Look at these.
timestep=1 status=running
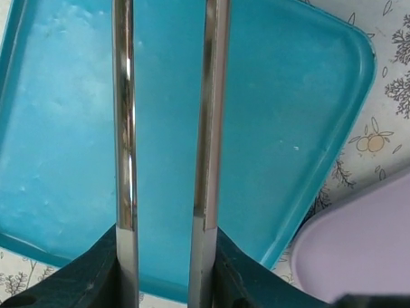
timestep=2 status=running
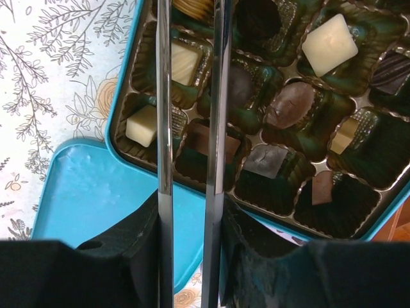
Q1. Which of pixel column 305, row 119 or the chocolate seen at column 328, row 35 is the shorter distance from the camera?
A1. the chocolate seen at column 328, row 35

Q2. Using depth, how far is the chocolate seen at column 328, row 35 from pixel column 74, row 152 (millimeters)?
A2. 202 millimetres

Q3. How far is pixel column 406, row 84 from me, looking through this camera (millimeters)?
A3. 166 millimetres

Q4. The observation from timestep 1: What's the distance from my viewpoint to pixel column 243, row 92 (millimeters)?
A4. 218 millimetres

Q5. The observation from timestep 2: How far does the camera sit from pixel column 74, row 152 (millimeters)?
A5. 224 millimetres

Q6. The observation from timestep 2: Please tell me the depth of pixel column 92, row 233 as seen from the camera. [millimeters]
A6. 268 millimetres

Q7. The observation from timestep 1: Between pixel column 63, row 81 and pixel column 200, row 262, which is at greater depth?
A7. pixel column 63, row 81

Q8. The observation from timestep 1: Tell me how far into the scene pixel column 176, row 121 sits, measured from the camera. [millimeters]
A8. 218 millimetres

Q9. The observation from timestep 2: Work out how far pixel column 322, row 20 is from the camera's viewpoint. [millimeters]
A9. 175 millimetres

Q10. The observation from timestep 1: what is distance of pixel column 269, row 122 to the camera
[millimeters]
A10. 225 millimetres

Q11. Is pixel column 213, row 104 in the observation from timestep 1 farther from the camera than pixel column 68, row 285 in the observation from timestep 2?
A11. yes

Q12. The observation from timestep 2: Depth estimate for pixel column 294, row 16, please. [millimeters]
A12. 178 millimetres

